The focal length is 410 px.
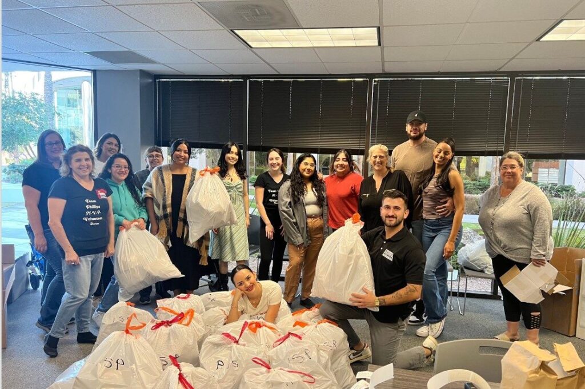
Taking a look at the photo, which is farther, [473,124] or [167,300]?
[473,124]

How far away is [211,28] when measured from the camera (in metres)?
3.04

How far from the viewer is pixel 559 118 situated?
4.12 m

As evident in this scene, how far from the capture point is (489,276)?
12.2ft

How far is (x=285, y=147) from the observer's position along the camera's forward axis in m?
4.78

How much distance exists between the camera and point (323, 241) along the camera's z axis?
3691 mm

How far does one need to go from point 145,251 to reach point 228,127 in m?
2.27

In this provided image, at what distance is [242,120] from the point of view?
4.86 m

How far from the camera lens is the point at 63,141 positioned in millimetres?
3357

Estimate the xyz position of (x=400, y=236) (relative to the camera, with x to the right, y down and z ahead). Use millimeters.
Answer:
(619, 238, 2318)

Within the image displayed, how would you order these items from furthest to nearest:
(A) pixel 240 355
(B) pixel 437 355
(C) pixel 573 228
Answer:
(C) pixel 573 228 > (A) pixel 240 355 > (B) pixel 437 355

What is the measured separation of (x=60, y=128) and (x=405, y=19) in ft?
12.7

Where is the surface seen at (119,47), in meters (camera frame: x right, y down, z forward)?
(-1.57, -1.34, 3.69)

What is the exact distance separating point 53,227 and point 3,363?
3.27ft

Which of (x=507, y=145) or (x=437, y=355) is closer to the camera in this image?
(x=437, y=355)

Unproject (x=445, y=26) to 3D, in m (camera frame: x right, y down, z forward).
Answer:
(1.07, -1.17, 2.84)

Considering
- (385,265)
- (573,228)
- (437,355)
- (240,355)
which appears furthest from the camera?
(573,228)

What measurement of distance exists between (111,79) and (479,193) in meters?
4.37

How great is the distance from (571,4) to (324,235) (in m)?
2.41

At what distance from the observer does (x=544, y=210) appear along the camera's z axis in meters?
2.80

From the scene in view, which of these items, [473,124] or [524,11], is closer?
[524,11]

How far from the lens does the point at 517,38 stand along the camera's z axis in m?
3.06

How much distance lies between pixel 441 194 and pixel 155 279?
7.58 ft
